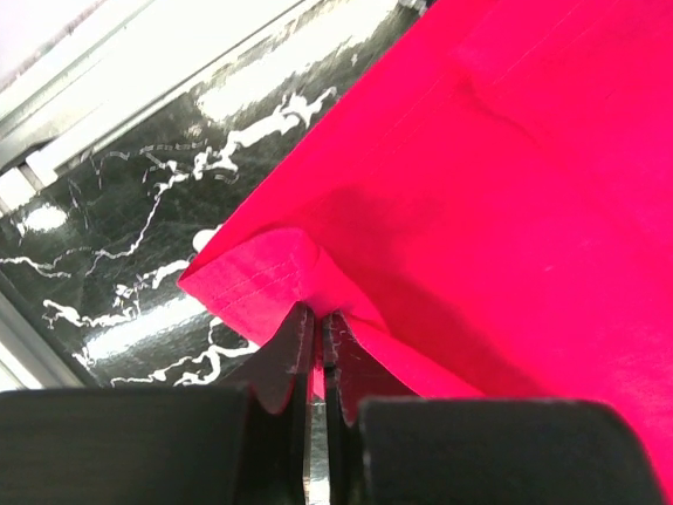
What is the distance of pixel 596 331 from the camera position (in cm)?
16.5

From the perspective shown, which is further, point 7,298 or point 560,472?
point 7,298

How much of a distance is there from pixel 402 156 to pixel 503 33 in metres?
0.043

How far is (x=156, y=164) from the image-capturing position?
0.609ft

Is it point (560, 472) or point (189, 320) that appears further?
point (189, 320)

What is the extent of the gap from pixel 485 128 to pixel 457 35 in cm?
2.7

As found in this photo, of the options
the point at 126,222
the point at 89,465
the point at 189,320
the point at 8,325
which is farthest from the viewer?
the point at 8,325

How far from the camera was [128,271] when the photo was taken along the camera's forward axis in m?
0.215

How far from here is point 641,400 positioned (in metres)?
0.182

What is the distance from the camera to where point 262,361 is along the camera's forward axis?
3.74 inches

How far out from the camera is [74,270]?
22.1 centimetres

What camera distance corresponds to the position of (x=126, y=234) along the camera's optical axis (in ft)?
0.672

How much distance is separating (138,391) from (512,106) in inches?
5.07

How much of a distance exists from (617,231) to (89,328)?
0.246m

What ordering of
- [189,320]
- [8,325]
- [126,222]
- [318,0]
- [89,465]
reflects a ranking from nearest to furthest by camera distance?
[89,465] < [318,0] < [126,222] < [189,320] < [8,325]

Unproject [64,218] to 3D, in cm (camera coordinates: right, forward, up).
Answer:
(-12.6, 20.8, 1.6)

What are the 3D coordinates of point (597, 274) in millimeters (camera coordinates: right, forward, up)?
(90, 158, -8)

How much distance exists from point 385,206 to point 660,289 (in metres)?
0.100

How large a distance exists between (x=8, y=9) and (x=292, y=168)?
16.5 centimetres

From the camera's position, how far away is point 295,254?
0.464 feet

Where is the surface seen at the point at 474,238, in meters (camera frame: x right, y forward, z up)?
(0.045, 0.149, 0.005)

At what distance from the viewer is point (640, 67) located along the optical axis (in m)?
0.129

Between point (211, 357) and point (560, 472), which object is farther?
point (211, 357)
